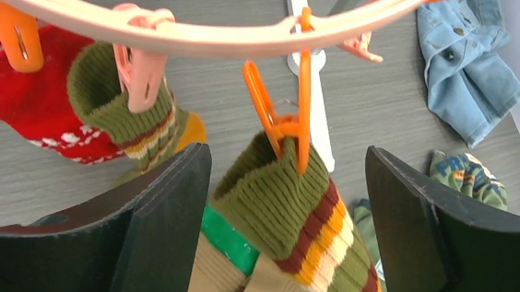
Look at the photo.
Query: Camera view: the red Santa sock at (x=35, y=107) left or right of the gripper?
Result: Left.
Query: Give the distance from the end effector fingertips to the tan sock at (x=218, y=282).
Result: 36.0 centimetres.
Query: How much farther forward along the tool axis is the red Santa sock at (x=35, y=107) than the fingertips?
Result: 5.7 centimetres.
